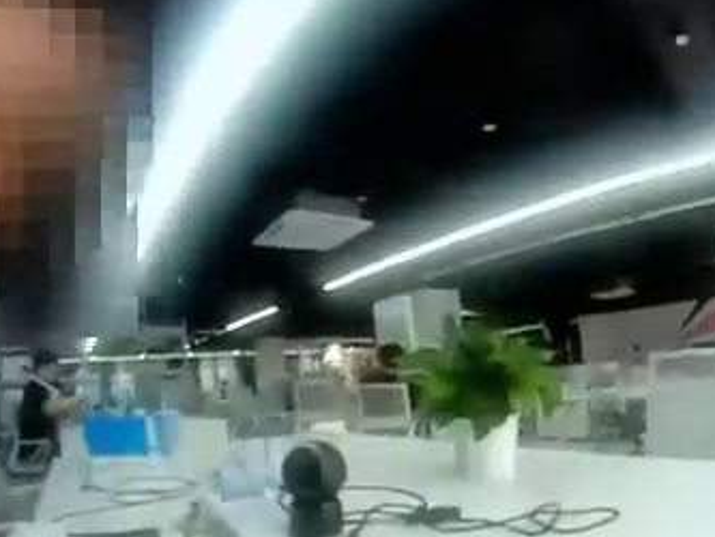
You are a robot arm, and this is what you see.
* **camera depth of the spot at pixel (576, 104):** 278 centimetres.
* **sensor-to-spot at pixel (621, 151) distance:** 321 centimetres.
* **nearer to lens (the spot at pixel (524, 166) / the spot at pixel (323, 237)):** The spot at pixel (524, 166).
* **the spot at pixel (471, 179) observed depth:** 381 centimetres.
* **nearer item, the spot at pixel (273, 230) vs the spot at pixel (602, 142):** The spot at pixel (602, 142).
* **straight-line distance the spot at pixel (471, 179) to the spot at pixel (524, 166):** 49 centimetres.
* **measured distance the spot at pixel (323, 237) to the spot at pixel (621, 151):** 290 centimetres.
